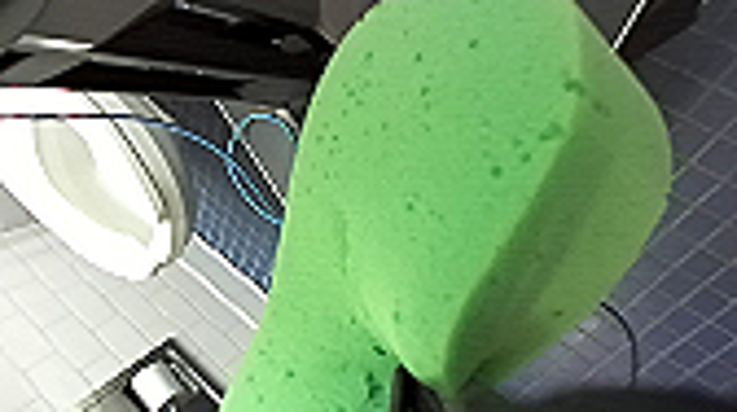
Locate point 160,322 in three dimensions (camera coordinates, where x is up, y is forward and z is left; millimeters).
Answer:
(-337, 1139, 591)

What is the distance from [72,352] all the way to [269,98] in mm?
1019

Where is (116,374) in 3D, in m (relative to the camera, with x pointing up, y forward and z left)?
(-0.437, 1.005, 0.638)

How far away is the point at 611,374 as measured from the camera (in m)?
0.733

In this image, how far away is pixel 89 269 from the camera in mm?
1192

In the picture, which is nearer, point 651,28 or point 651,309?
point 651,28

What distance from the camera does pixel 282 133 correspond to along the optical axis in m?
0.580

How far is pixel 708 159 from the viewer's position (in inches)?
21.49

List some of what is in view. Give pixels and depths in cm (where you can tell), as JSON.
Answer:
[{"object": "dark tiled floor", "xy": [682, 273], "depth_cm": 61.5}, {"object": "toilet", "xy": [98, 186], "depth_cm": 88.5}, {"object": "blue cable", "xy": [234, 168]}, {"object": "bright green sponge", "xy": [462, 208]}]

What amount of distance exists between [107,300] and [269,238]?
525 mm

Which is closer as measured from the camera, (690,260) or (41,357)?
(690,260)

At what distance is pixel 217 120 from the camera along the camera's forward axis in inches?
39.77

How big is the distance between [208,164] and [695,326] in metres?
1.171

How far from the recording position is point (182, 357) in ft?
3.553

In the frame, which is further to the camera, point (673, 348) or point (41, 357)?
point (41, 357)

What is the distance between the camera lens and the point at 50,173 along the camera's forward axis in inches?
33.01

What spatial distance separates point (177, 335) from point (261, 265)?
1.018ft

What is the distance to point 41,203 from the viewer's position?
870mm
